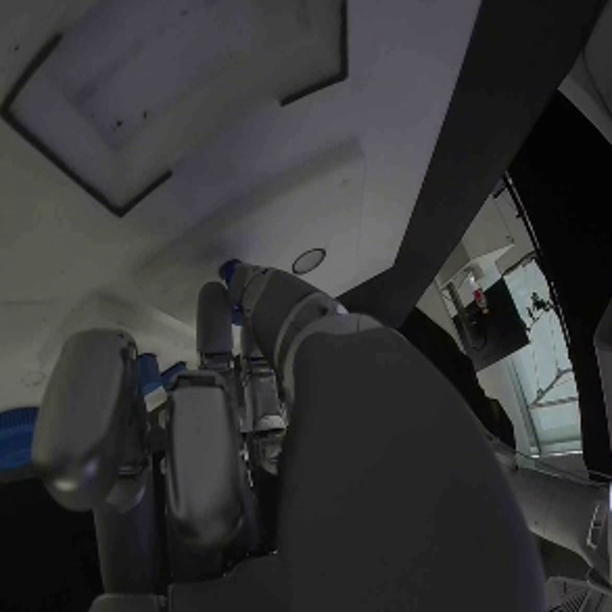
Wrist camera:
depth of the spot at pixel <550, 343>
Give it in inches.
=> approximately 102.5 inches
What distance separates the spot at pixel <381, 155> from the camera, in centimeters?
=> approximately 12.9 centimeters
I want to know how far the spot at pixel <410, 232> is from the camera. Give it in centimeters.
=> approximately 22.2 centimeters
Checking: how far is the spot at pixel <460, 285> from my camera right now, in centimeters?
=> approximately 158.9 centimeters
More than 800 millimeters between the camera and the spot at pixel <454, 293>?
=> yes
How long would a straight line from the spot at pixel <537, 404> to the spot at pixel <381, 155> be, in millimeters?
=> approximately 4069 millimeters
